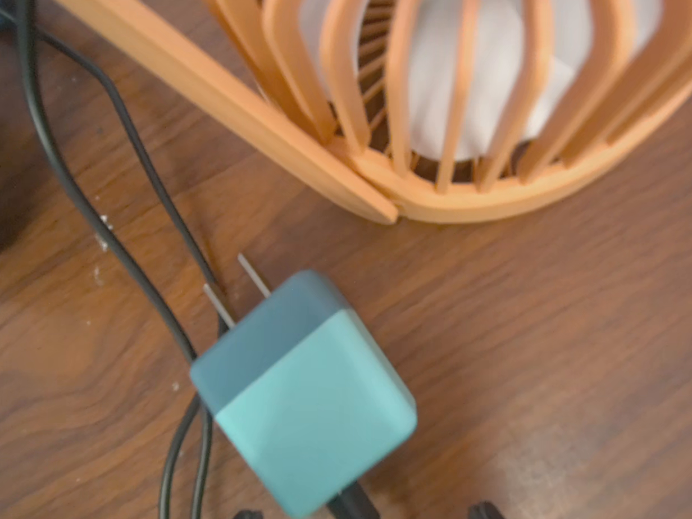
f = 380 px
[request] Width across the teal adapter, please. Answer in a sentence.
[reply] To fit around the teal adapter, the fingers should spread 1.5 inches.
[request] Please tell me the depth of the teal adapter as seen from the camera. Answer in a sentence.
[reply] The range from the camera to the teal adapter is 3.2 inches.
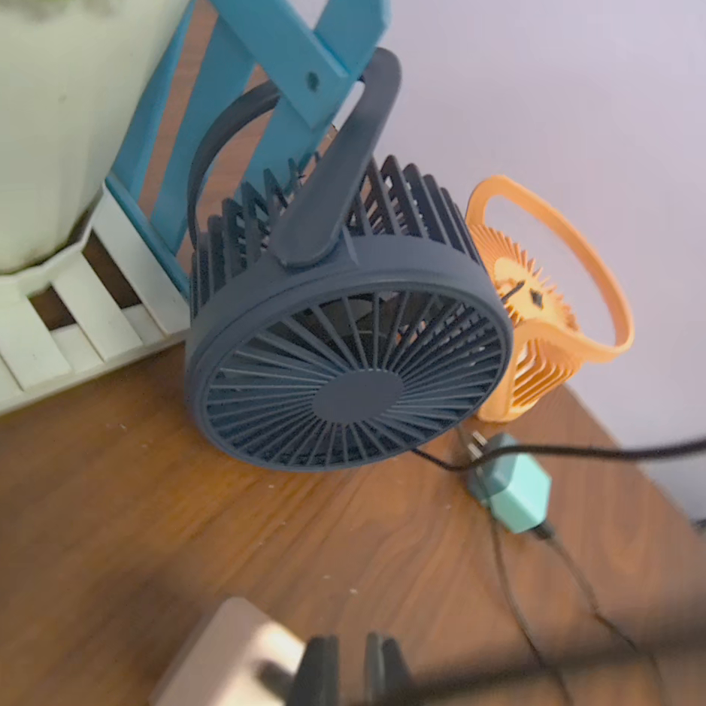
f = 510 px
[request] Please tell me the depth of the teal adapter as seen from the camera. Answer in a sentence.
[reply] The range from the camera to the teal adapter is 11.2 inches.
